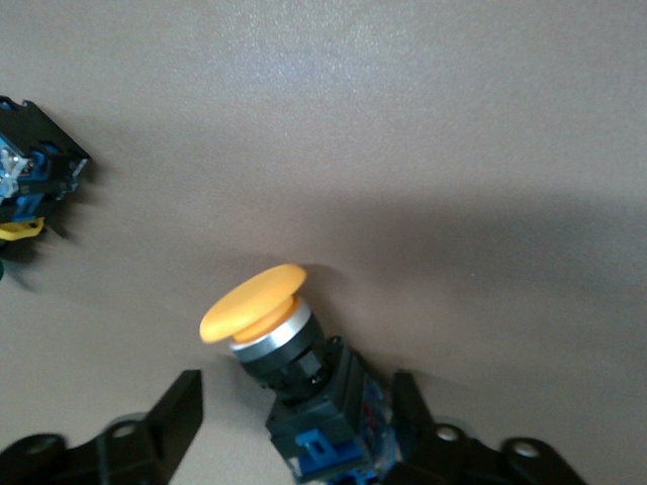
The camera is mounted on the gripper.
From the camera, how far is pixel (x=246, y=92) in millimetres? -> about 134 mm
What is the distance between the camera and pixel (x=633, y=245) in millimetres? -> about 122 mm
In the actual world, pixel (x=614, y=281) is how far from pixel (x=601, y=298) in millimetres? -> about 7 mm
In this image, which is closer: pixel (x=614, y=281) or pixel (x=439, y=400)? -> pixel (x=614, y=281)
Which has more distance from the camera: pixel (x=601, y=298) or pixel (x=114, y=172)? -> pixel (x=114, y=172)
